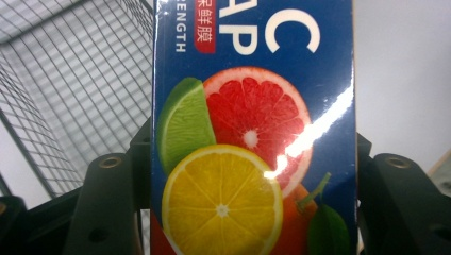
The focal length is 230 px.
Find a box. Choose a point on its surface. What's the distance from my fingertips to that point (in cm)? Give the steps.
Where the fingertips would meet: at (235, 117), depth ≈ 10.8 cm
Box: at (254, 188), depth ≈ 7.0 cm
Ahead = object depth − fingertip depth = 7.0 − 10.8 = -3.8 cm
Right of the fingertips ≈ 0.4 cm
Down from the fingertips ≈ 2.3 cm
Distance = √(ahead² + right² + down²) = √((-3.8)² + 0.4² + 2.3²) = 4.5 cm
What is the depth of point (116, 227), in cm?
5.0
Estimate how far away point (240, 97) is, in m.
0.07
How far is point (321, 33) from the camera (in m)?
0.08
